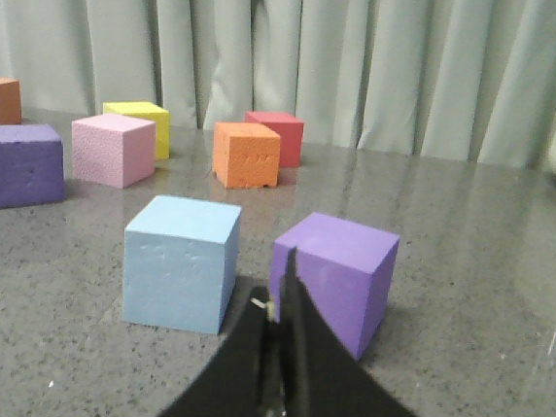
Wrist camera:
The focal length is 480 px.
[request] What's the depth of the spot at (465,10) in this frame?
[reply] Approximately 67.9 cm.
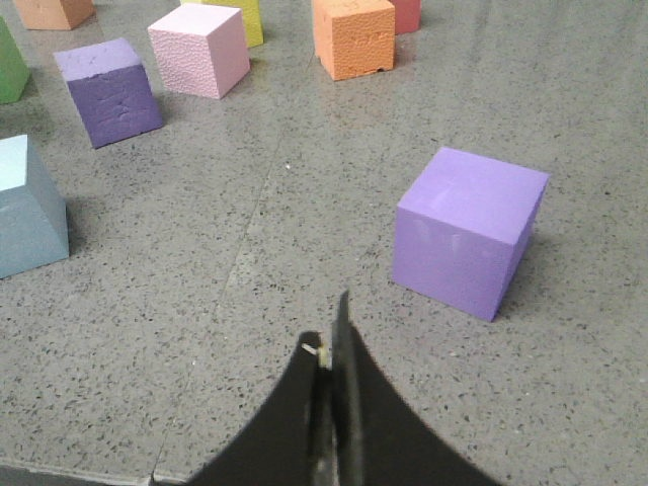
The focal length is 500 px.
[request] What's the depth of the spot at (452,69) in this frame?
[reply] Approximately 47.9 cm.
